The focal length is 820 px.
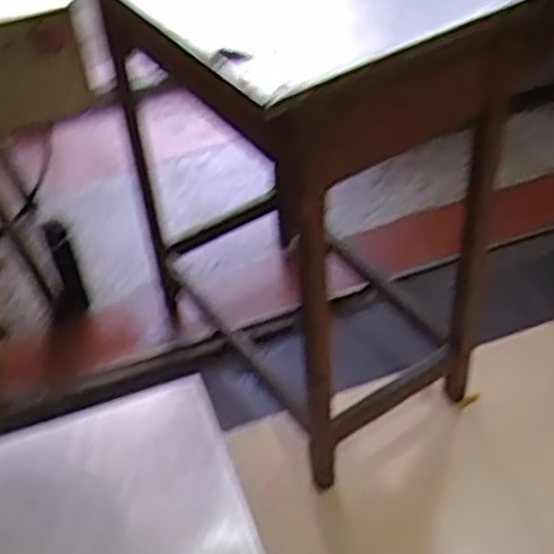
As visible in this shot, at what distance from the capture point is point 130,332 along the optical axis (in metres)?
1.846

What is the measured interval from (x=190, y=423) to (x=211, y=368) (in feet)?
2.677

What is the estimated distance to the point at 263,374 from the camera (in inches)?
60.81

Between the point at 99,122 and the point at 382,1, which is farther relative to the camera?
the point at 99,122

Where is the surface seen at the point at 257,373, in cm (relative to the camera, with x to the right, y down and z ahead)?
(-3.8, 18.3, 155.3)

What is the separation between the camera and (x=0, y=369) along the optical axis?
62.93 inches

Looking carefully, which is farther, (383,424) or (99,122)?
(99,122)

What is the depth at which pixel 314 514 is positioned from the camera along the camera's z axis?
54.84 inches

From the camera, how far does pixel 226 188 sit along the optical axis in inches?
82.00

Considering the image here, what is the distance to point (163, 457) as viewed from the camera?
0.744m

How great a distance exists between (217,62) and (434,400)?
818mm

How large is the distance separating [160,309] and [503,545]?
0.819 meters

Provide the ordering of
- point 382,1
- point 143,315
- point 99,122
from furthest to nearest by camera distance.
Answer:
point 99,122
point 143,315
point 382,1

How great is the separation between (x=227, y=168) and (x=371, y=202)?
394 millimetres

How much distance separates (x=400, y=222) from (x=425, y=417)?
54.5cm

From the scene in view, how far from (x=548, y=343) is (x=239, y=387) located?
60.4 centimetres

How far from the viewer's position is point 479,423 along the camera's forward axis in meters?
1.507

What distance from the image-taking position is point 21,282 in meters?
1.704

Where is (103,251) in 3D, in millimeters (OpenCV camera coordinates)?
(-377, -56, 1760)

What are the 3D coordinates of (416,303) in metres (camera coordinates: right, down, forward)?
(0.284, 0.054, 1.667)

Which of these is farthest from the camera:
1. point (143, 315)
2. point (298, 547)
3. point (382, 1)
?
point (143, 315)

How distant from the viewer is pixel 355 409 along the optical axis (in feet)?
4.678

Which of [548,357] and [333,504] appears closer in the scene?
[333,504]
